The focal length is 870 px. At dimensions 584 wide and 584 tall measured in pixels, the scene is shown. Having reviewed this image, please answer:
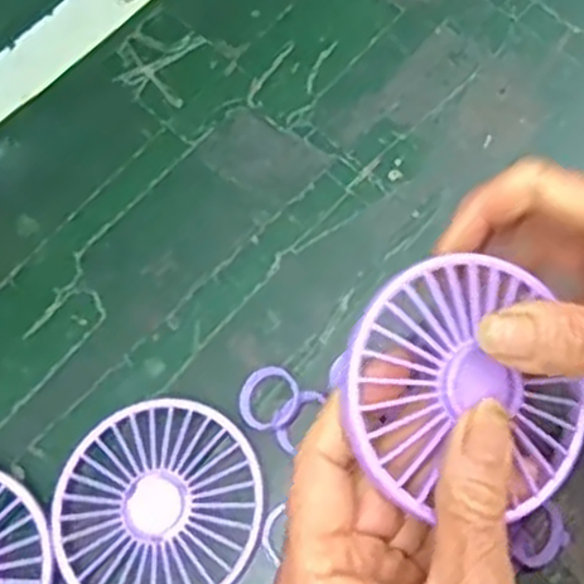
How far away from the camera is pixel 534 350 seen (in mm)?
277

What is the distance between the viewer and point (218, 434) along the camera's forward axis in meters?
0.408

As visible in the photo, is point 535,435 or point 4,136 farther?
point 4,136

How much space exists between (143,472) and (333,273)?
0.121 meters

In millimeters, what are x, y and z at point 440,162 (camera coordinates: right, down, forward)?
(76, -66, 439)

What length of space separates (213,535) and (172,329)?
0.308ft

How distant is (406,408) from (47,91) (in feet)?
0.921

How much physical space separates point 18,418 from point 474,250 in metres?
0.230

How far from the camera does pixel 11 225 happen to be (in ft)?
1.473

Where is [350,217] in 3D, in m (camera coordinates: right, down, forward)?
(0.029, -0.037, 0.435)

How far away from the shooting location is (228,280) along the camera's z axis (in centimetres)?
43.4

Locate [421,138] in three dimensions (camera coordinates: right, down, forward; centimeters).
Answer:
(6.7, -7.9, 44.4)

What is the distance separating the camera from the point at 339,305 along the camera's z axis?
426 millimetres

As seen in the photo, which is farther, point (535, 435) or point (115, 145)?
point (115, 145)

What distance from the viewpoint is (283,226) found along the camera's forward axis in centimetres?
43.8

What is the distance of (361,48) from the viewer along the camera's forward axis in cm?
45.9

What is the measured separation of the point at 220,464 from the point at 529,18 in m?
0.279

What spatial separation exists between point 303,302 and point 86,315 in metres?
0.102

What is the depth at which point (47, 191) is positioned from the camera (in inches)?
17.77

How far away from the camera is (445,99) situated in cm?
44.8
